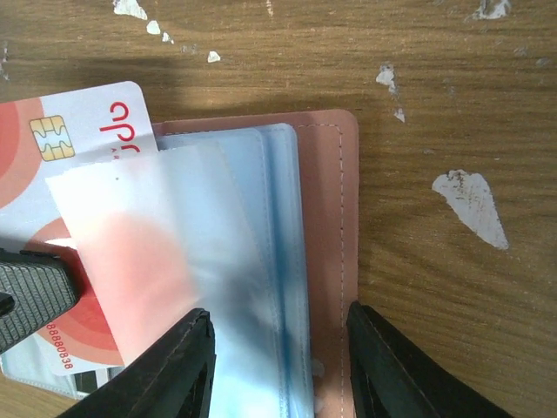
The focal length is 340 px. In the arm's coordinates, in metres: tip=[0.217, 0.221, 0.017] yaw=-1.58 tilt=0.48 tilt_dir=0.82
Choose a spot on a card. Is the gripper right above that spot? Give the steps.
Card: at (53, 134)
Where the gripper would land: (281, 327)
Offset right in the image ~ -0.055 m
Offset up in the image ~ 0.053 m
Image right, in the arm's axes = (cos(yaw), sin(yaw)) = (cos(-1.58), sin(-1.58)) = (-0.009, -1.000)
Image up, in the arm's axes = (-sin(yaw), cos(yaw)) = (1.000, -0.009)
Move = offset right * image right + offset up * image up = -0.055 * (-0.009, -1.000) + 0.053 * (1.000, -0.009) = (0.053, 0.055) m
New position = tip + move = (0.217, 0.221) + (0.053, 0.055) = (0.270, 0.276) m
Length of the move = sqrt(0.053**2 + 0.055**2) = 0.076 m
Lined up (within 0.02 m)? 0.076 >= 0.02, so no
